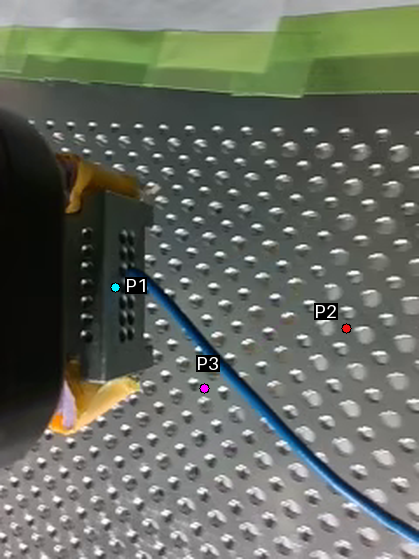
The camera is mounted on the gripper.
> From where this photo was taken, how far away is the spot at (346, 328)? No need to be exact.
Roughly 29 centimetres.
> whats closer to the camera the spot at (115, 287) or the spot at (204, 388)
The spot at (115, 287) is in front.
